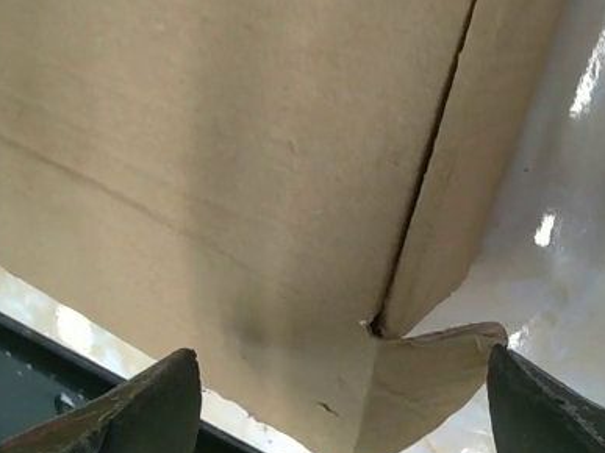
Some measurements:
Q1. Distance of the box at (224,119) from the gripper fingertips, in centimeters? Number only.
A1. 6.2

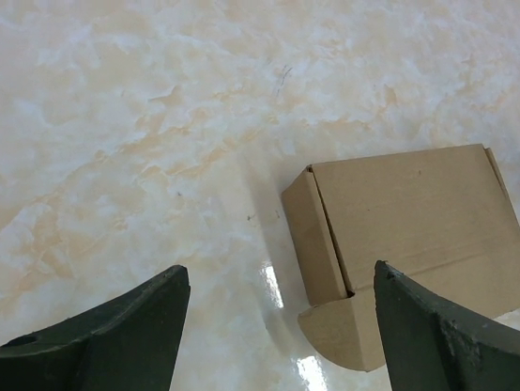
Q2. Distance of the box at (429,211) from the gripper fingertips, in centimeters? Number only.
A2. 16.9

